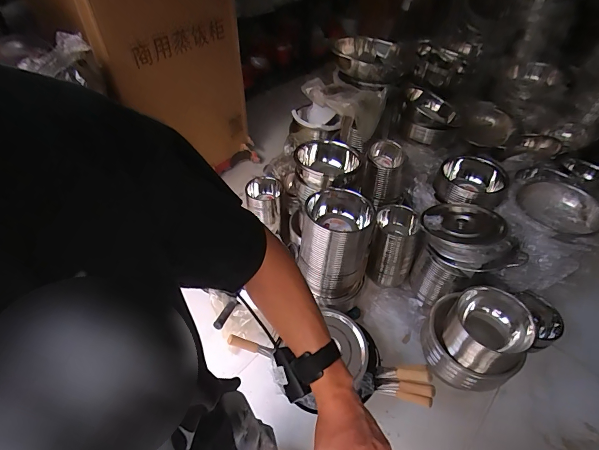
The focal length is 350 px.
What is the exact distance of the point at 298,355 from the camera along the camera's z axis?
451 mm

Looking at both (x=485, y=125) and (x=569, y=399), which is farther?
(x=485, y=125)

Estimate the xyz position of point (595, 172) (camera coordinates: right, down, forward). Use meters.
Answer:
(1.596, -0.281, 1.912)

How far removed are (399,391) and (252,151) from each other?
1692 mm

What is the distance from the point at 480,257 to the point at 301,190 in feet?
2.417

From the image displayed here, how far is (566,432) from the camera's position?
1310mm

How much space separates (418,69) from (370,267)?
1347 mm

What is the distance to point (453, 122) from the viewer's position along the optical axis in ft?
6.508

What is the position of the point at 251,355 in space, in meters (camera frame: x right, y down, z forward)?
(-0.180, 0.486, 1.318)

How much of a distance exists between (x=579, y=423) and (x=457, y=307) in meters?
0.643

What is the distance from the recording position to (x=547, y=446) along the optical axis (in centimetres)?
129.4

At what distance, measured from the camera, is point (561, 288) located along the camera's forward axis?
1.421 metres

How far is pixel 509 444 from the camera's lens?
4.340 ft

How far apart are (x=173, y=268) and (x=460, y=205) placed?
1380 millimetres

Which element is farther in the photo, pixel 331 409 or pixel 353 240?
pixel 353 240

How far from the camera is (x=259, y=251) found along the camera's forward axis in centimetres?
42.1

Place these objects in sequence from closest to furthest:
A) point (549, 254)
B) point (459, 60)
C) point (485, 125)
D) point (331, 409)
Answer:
point (331, 409), point (549, 254), point (485, 125), point (459, 60)

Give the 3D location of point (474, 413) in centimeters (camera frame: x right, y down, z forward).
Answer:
(60.0, 64.4, 121.1)

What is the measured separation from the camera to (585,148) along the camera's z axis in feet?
6.625

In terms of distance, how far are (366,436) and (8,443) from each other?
0.340 metres

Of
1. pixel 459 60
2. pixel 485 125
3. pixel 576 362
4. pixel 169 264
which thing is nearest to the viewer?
pixel 169 264

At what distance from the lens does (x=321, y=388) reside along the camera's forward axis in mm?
438
